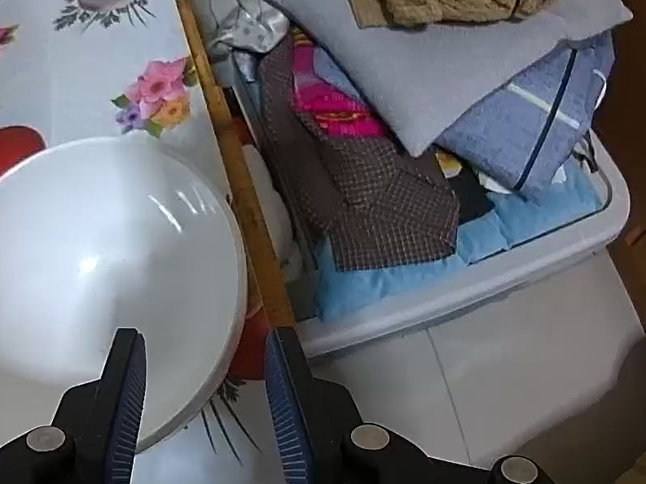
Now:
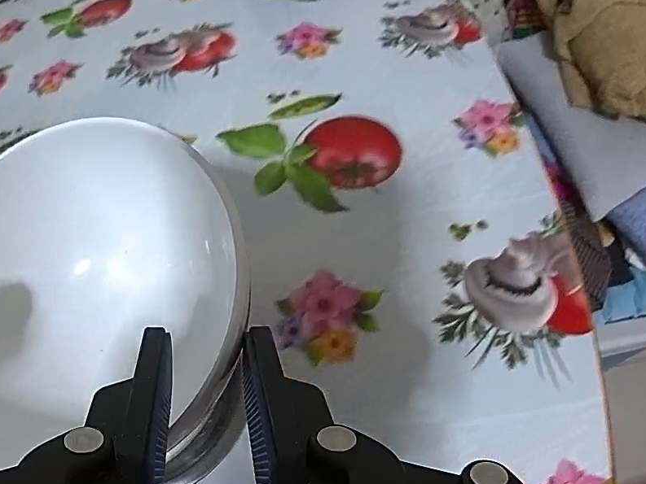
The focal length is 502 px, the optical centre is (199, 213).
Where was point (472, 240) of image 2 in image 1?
hidden
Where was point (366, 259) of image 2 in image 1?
out of view
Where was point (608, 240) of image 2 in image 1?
[453, 169]
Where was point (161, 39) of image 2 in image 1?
out of view
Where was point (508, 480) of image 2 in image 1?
on the gripper
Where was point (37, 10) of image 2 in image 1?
out of view
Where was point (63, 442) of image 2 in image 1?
on the gripper
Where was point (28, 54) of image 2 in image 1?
out of view
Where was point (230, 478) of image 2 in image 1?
out of view
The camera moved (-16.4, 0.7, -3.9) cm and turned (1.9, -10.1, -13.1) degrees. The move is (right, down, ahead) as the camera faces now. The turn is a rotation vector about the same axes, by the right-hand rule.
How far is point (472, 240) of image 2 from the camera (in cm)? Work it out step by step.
Same point in image 1: hidden, so can't triangulate
Estimated depth ≈ 26.3 cm
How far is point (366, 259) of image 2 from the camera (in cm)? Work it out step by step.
Same point in image 1: out of view, so can't triangulate
Estimated depth ≈ 27.6 cm
